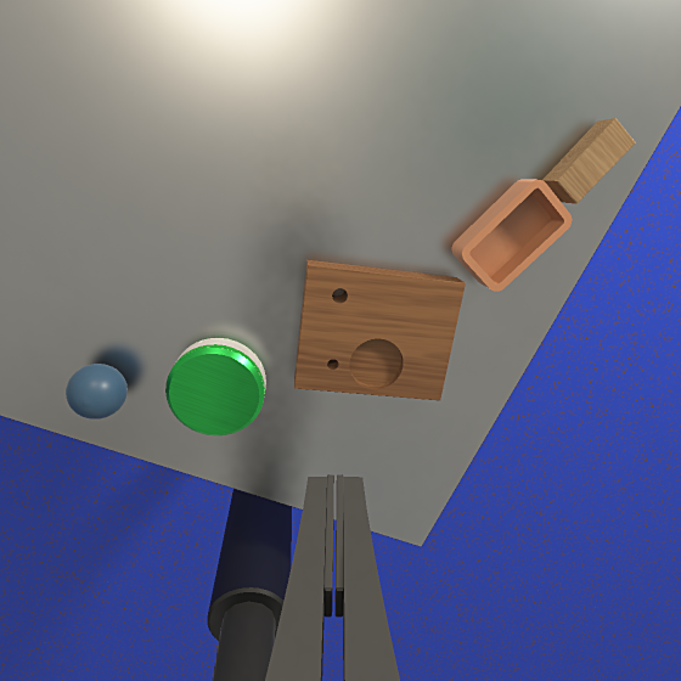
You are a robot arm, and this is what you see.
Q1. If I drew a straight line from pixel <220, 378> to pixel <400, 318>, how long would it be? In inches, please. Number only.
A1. 6.5

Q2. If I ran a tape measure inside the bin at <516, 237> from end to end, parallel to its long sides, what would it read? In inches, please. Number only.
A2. 3.0

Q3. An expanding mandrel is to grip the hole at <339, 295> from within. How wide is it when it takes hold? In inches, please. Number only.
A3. 0.5

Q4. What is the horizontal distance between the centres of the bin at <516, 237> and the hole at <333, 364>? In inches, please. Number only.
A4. 7.5

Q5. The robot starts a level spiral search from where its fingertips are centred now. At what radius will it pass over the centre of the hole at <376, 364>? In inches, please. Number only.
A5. 3.7

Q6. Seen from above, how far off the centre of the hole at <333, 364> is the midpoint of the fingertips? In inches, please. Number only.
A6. 3.0

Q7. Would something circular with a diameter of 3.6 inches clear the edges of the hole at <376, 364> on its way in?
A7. No

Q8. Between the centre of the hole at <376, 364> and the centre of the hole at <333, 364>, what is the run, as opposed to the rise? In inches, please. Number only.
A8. 1.5

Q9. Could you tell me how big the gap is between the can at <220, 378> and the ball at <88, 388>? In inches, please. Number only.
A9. 1.4

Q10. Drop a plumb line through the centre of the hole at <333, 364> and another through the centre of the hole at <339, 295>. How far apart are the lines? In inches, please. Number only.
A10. 2.5

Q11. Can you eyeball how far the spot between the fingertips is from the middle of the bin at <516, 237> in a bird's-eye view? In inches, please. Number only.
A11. 7.0

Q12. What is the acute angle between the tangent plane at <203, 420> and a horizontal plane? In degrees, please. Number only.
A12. 0

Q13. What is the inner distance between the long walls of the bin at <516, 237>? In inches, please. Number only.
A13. 1.6

